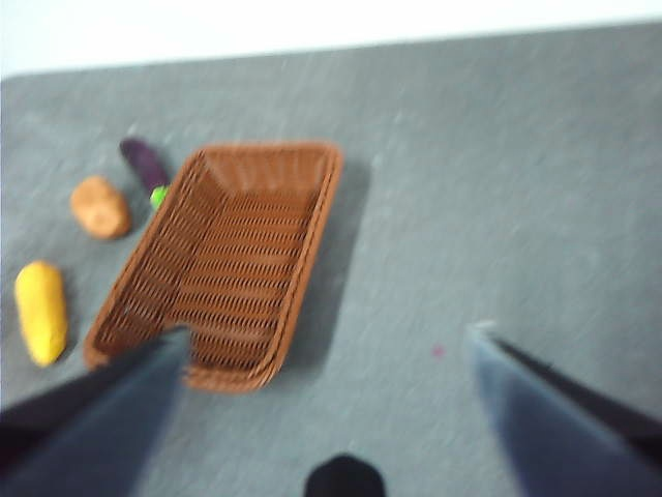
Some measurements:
[request] To place the brown potato at the yellow corn cob, would a person move it down or up in the picture?
[reply] down
[request] I need the brown wicker basket at x=219, y=264 at the brown potato. Do I move it left or right in the picture?
[reply] left
[request] Would you say the brown potato is narrower than 6cm? Return a boolean.
[reply] false
[request] From the viewpoint of the camera, is the brown wicker basket at x=219, y=264 to the right or left of the yellow corn cob?
[reply] right
